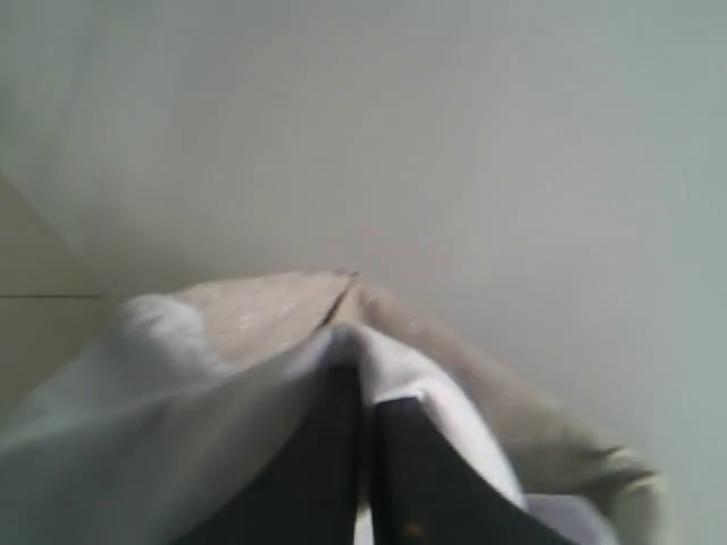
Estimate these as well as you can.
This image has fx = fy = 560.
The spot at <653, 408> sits 50 cm from the camera.
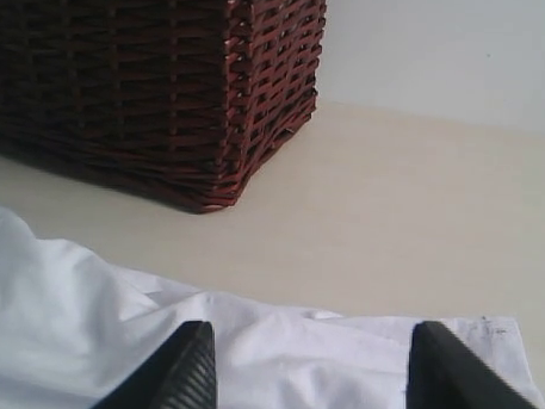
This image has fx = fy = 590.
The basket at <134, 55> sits 41 cm from the camera.
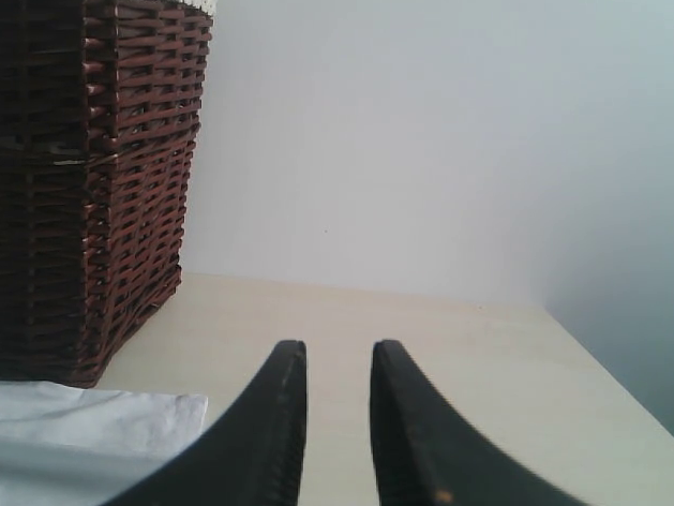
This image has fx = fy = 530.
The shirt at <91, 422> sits 41 cm from the camera.
